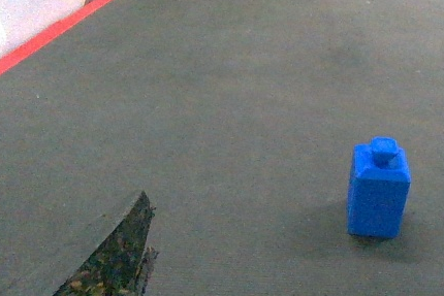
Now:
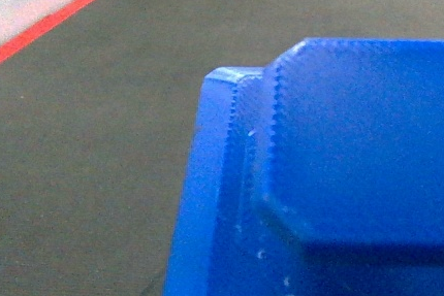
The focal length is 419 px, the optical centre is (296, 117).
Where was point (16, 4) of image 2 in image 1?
[27, 10]
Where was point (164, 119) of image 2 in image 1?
[175, 115]
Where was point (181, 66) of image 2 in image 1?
[189, 67]
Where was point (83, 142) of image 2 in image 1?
[98, 138]
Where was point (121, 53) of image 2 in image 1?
[130, 55]
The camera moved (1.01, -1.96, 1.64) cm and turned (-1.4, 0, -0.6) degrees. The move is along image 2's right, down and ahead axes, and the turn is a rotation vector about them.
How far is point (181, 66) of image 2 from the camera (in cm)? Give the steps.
Match in image 1: (189, 67)
Lens distortion: small
With the camera's turn undone = (189, 67) rotated by (1.4, 0, 0.6) degrees = (189, 55)
Parallax in y = 55 - 66 = -11 px
Pixels from centre = 55 - 117 = -62 px
Depth = (focal length × move down - pixels from centre × move ahead) / parallax = (419 × (-1.96) - (-62) × 1.64) / (-11) = (-821.24 - (-101.68)) / (-11) = -719.56 / (-11) = 65.4 cm
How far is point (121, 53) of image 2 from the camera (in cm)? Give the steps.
Match in image 1: (130, 55)
Lens distortion: small
With the camera's turn undone = (130, 55) rotated by (1.4, 0, 0.6) degrees = (130, 43)
Parallax in y = 43 - 53 = -10 px
Pixels from centre = 43 - 117 = -74 px
Depth = (focal length × move down - pixels from centre × move ahead) / parallax = (419 × (-1.96) - (-74) × 1.64) / (-10) = (-821.24 - (-121.36)) / (-10) = -699.88 / (-10) = 70.0 cm
